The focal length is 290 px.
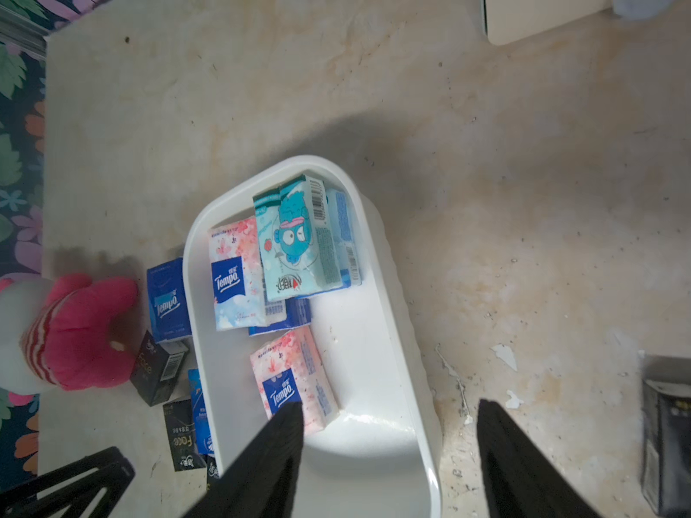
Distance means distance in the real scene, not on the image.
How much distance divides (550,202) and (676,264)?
0.075 m

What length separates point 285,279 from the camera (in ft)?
0.664

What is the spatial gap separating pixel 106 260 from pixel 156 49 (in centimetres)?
25.3

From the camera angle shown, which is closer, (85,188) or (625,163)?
(625,163)

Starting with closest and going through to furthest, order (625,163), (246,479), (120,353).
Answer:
(246,479) < (625,163) < (120,353)

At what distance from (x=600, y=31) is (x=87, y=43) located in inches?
23.87

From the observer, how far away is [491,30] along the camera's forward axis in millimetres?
181

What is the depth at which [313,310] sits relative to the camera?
0.858ft

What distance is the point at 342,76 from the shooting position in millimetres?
253

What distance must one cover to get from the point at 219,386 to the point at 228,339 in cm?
3.3

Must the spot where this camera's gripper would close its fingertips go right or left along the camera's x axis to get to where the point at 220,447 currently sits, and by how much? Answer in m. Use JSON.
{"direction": "left", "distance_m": 0.100}

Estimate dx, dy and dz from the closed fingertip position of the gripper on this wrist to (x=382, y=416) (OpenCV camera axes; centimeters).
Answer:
(2.0, 6.8, 13.7)

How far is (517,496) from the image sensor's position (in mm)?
64

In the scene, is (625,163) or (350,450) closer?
(625,163)

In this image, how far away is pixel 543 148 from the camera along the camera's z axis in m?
0.182

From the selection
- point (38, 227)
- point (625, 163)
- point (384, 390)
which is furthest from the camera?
point (38, 227)

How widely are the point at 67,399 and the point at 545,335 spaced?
1.960 ft

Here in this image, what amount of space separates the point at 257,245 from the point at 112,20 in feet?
1.400

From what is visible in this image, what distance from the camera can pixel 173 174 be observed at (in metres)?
0.355

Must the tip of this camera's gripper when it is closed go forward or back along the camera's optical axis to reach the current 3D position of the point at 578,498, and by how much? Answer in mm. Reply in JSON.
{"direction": "back", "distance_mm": 40}

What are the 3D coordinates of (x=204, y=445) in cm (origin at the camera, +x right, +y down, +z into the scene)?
(-12.7, 16.0, 28.6)

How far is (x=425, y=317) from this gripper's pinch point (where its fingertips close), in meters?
0.133

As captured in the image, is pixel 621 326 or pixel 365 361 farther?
pixel 365 361

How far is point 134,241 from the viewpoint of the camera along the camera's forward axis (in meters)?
0.386

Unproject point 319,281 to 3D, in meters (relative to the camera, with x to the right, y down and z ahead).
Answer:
(-0.015, 0.013, 0.190)

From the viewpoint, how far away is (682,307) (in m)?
0.148

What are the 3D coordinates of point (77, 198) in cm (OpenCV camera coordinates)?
(-36.9, -7.9, 44.7)
